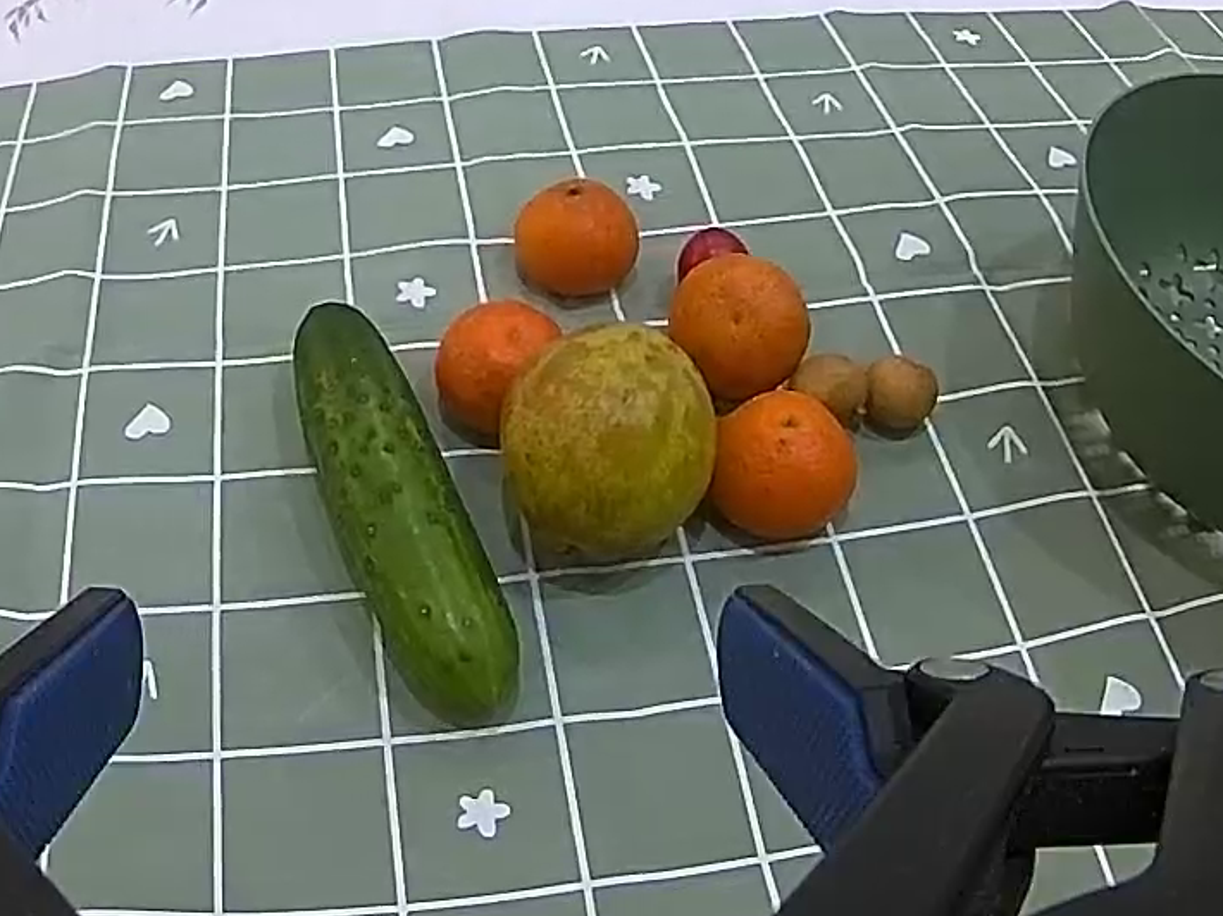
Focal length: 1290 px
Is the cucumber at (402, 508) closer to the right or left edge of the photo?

left

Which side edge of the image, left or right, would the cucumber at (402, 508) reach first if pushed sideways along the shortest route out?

left

